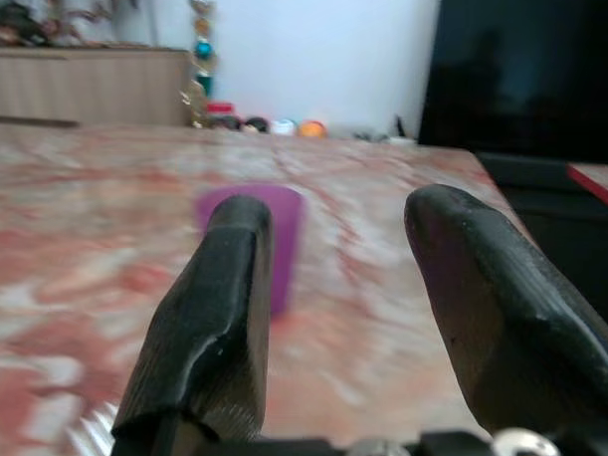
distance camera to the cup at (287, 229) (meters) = 0.26
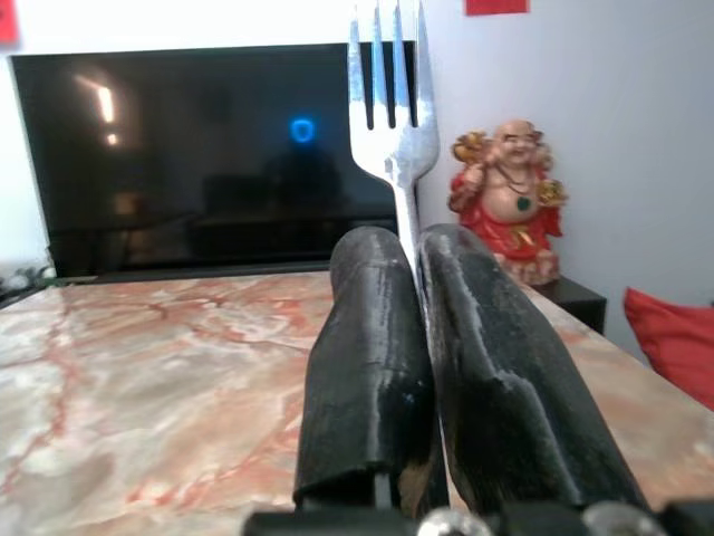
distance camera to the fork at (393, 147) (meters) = 0.11
